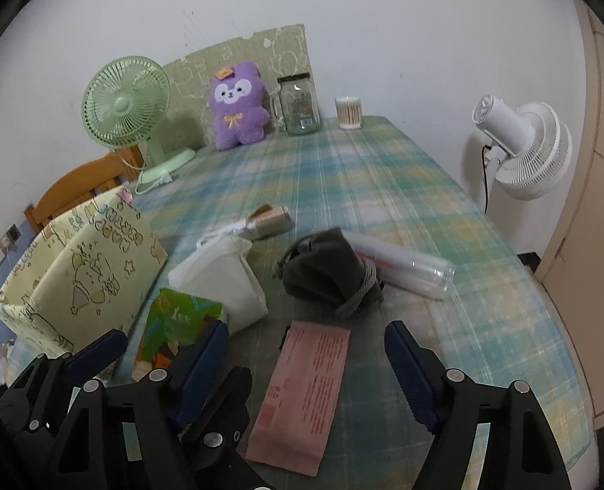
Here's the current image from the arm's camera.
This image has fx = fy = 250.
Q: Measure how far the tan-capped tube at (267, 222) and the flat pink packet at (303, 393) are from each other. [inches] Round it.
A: 6 inches
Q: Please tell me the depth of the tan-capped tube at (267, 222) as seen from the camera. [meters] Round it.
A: 0.23 meters
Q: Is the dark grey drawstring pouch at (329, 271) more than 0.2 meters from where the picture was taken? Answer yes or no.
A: no
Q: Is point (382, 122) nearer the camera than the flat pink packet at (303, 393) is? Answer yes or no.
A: no
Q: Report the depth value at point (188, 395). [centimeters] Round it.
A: 6 centimeters
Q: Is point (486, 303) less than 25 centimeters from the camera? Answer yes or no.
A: yes
